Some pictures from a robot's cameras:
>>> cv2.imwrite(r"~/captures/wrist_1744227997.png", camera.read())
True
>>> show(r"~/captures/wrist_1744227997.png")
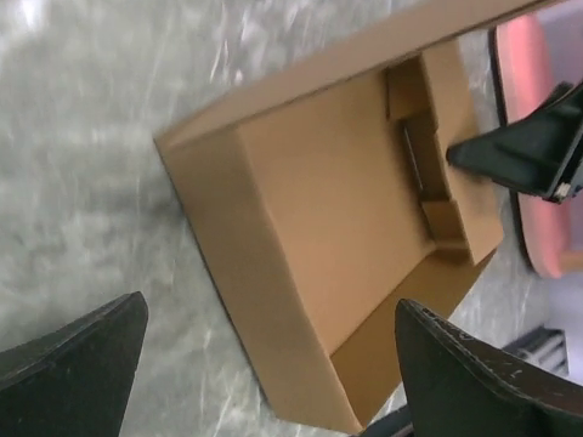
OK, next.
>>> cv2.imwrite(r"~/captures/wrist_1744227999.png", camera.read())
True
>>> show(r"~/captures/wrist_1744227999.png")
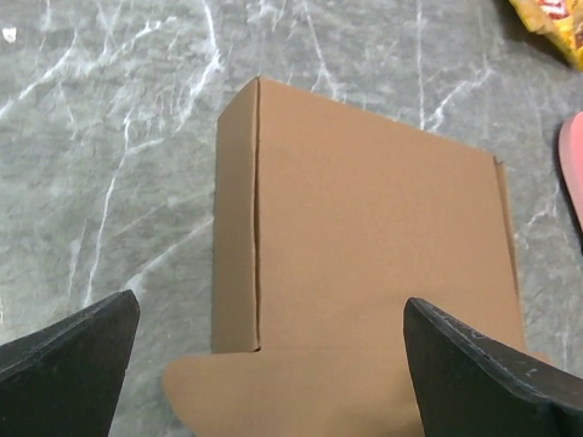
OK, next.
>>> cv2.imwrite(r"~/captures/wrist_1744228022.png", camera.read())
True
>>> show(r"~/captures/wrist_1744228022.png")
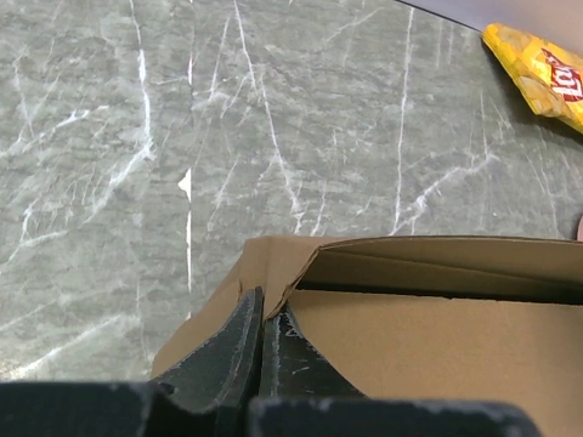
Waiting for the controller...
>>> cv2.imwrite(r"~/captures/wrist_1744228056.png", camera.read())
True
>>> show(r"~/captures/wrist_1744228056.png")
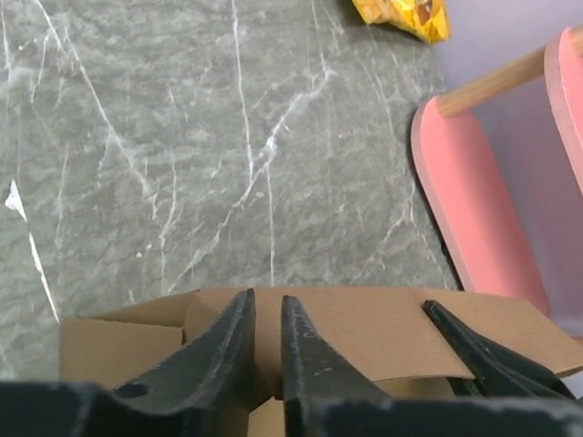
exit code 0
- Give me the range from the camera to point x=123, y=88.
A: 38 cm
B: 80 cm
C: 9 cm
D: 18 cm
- A
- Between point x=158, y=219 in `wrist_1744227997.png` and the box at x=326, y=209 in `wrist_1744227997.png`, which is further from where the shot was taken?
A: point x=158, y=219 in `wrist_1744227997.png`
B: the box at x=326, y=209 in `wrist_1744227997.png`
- B
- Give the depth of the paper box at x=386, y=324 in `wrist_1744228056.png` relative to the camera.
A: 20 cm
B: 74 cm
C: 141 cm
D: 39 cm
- A
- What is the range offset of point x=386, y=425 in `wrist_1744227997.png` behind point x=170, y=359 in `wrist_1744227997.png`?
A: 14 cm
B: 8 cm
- A
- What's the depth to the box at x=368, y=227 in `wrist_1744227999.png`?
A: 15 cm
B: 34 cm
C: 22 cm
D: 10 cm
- B
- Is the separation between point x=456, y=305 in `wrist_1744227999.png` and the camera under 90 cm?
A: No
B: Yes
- B
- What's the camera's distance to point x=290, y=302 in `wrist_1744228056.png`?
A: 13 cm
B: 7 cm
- A
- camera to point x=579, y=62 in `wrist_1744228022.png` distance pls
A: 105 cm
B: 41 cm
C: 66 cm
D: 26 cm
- C
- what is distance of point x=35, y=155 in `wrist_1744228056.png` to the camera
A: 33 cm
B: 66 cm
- A
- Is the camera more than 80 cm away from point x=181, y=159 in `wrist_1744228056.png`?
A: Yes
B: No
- B
